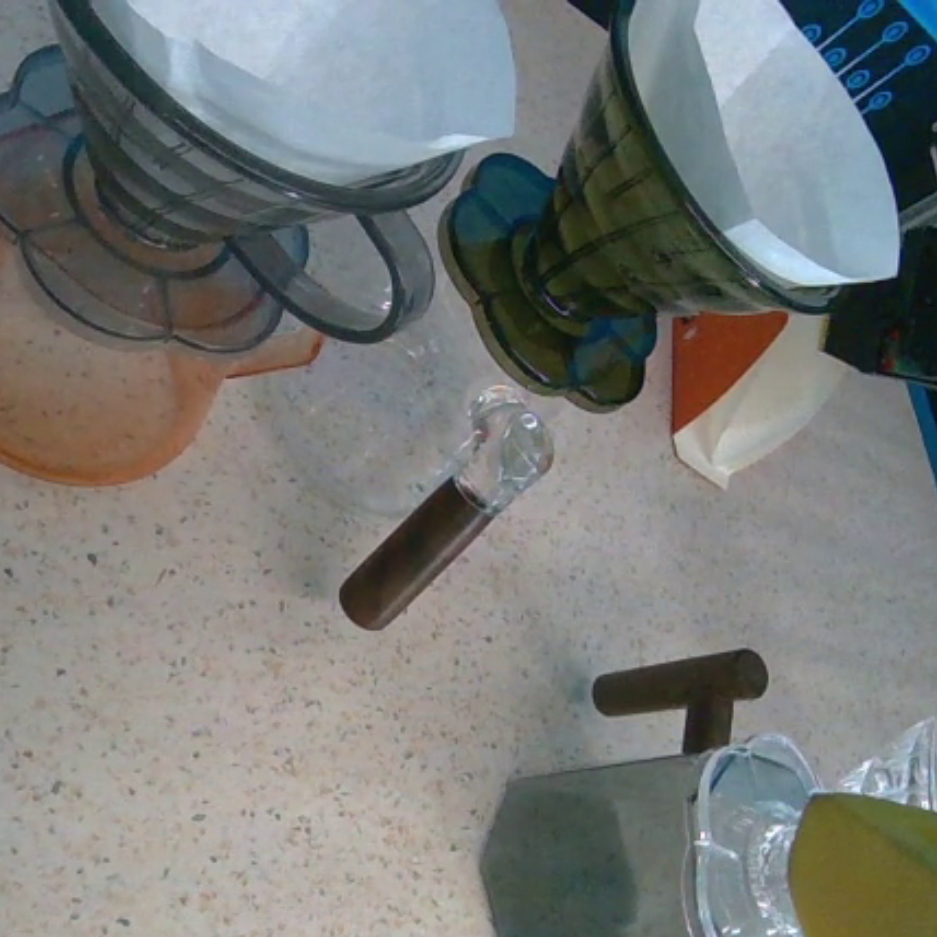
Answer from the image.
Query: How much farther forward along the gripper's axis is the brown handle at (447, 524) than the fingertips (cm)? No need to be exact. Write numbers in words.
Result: eighteen centimetres
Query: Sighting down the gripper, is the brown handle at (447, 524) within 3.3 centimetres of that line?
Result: no
